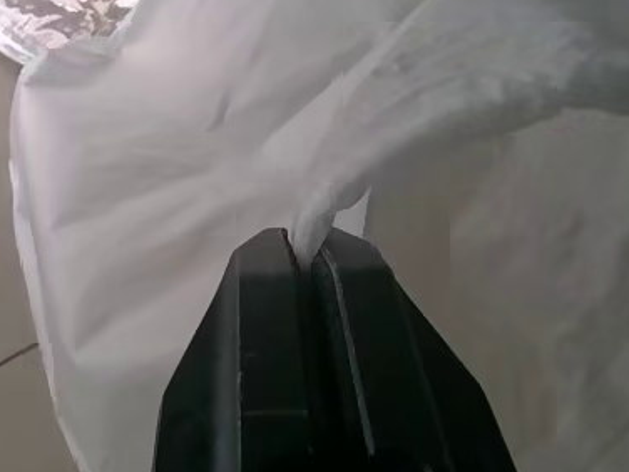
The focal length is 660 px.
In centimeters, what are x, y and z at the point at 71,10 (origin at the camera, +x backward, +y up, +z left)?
(-32.6, 11.7, 12.6)

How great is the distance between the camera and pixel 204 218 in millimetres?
155

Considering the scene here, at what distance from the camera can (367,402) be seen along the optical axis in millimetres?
63

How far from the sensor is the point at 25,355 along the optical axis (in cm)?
18.3

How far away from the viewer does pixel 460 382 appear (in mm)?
68

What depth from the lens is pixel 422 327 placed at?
73mm

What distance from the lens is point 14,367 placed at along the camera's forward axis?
182 millimetres

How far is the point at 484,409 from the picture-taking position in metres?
0.066

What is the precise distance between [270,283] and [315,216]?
1.4 cm

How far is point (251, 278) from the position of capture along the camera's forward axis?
0.075 metres

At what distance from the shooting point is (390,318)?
7.1cm

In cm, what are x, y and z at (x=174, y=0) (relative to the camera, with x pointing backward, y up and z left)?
(-25.1, 9.3, 5.5)

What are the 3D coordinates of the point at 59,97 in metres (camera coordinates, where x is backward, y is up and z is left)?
(-0.224, 0.049, 0.090)
